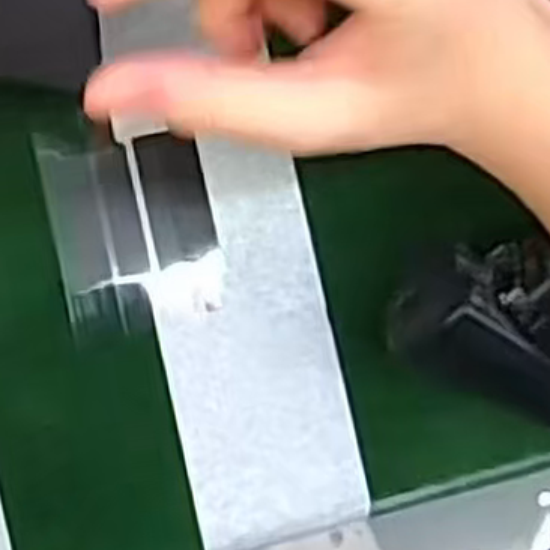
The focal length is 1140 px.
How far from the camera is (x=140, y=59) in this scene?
248mm

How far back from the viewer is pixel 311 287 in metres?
0.348

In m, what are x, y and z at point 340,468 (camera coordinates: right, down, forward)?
(0.019, 0.058, 0.349)

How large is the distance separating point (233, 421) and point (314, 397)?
1.01 inches

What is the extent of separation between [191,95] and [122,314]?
101mm

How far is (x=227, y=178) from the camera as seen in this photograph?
1.131 feet

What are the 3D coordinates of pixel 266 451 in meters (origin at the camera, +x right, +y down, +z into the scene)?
(-0.003, 0.053, 0.346)

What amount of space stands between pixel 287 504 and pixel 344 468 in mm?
20

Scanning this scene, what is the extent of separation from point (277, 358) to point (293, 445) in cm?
2.6

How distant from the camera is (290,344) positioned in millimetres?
347

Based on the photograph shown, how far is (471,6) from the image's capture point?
0.260 meters

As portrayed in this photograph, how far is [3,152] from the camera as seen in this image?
332 millimetres

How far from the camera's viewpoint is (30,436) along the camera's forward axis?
33.3 cm

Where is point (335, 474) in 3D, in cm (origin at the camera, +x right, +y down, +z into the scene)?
(1.8, 5.9, 34.9)

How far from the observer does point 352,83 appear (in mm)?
261

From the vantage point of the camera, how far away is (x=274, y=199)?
0.346m
